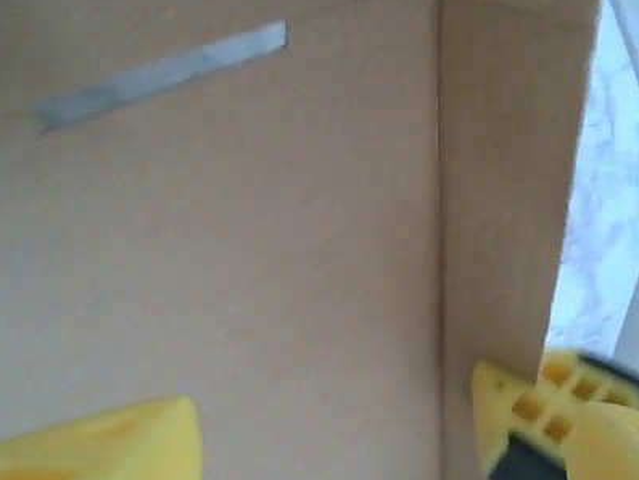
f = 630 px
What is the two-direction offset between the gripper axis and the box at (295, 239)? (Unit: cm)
left 3.0, then down 2.6
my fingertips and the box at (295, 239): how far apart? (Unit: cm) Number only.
11.0
